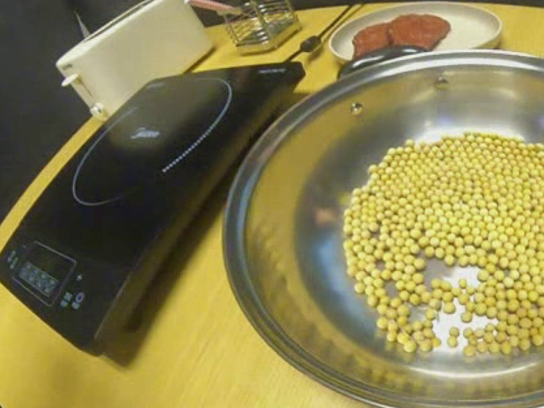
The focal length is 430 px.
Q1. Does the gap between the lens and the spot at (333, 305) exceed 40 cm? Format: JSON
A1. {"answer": false}

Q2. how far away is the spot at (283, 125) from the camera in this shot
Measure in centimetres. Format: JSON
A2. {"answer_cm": 28.1}

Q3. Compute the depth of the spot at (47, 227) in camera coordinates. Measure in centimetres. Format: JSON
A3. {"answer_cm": 39.5}

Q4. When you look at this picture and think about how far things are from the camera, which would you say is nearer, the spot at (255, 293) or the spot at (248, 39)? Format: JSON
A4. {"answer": "spot at (255, 293)"}

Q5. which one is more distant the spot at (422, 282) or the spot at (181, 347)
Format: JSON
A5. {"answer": "spot at (181, 347)"}

